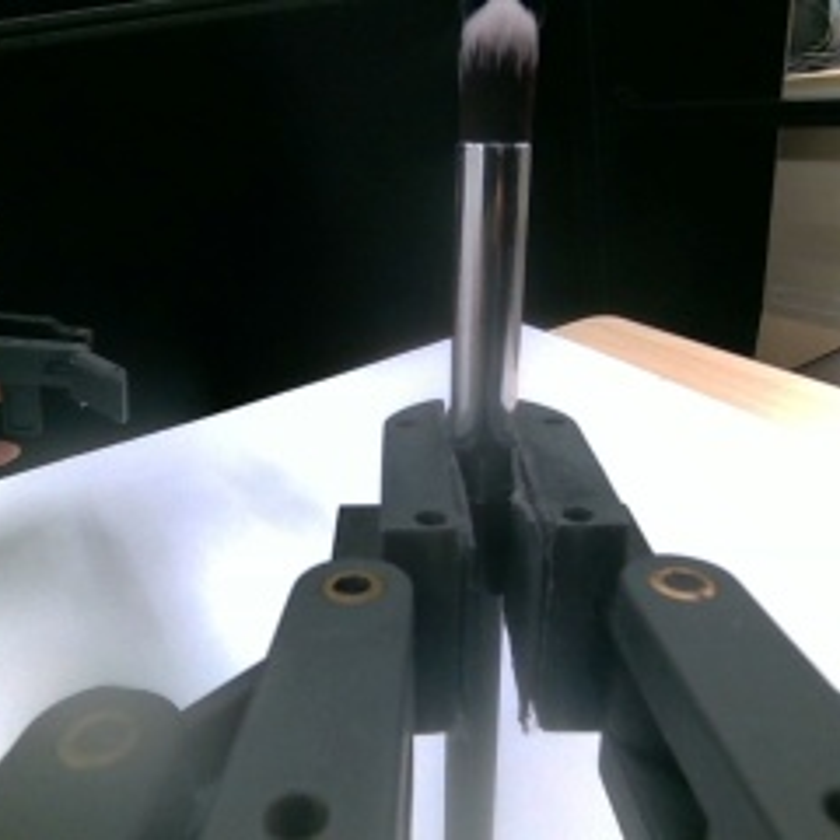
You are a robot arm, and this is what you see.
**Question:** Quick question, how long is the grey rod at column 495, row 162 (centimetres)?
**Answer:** 3.4

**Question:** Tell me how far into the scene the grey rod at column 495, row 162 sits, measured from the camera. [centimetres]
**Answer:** 8.2

